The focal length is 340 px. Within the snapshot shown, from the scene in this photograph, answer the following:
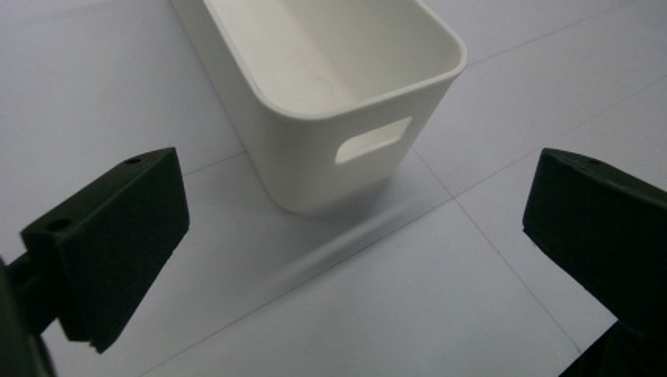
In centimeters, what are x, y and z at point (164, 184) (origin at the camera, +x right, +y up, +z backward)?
(-4.0, 0.1, -8.0)

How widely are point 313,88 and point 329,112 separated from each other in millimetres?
142

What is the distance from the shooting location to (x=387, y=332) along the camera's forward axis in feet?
0.582

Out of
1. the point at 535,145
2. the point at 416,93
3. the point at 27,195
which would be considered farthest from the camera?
the point at 535,145

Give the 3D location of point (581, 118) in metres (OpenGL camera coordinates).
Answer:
(0.202, 0.057, -0.276)

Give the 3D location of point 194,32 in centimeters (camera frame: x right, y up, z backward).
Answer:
(-9.4, 10.6, -23.0)

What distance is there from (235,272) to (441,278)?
11.5 centimetres

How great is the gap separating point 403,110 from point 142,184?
0.355ft

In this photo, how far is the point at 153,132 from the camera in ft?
0.729

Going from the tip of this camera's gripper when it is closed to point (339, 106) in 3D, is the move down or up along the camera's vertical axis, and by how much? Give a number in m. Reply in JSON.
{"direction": "up", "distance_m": 0.056}

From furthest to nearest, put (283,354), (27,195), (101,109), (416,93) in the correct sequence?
(101,109)
(27,195)
(283,354)
(416,93)

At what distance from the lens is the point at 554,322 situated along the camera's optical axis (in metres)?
0.190

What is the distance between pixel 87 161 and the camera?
20.6 centimetres

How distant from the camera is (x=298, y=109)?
0.245m

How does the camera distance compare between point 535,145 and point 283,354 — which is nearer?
point 283,354

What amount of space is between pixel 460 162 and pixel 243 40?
0.195m

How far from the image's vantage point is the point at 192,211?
0.198 m

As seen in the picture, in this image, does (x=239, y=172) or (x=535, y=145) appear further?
(x=535, y=145)

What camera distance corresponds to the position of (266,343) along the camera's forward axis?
0.168m

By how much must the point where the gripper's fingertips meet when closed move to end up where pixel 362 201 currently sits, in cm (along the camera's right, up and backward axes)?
(1.3, -1.3, -10.7)

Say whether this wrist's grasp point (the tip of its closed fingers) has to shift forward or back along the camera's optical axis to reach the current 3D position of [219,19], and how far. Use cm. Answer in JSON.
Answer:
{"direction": "forward", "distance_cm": 3.5}

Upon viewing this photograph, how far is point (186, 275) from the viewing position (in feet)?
0.591

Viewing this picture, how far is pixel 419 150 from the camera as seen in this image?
0.240 meters

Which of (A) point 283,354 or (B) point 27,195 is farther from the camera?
(B) point 27,195

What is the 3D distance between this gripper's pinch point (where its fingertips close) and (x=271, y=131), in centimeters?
4.3

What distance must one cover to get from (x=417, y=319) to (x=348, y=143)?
0.388 ft

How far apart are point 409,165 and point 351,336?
11.7cm
